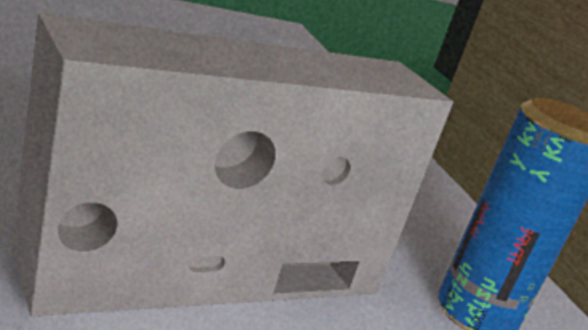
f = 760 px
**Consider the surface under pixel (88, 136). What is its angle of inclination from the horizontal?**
90°

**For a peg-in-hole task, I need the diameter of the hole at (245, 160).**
31 mm

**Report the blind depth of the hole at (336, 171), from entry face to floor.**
5 mm

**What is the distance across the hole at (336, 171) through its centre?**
16 mm

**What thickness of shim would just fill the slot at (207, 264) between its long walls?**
10 mm

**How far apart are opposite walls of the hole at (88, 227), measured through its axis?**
26 mm

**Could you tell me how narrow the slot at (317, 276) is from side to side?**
20 mm

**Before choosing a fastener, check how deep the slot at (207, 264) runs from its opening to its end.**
4 mm

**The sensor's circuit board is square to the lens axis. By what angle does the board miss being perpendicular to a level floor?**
24°

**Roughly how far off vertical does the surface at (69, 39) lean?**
90°

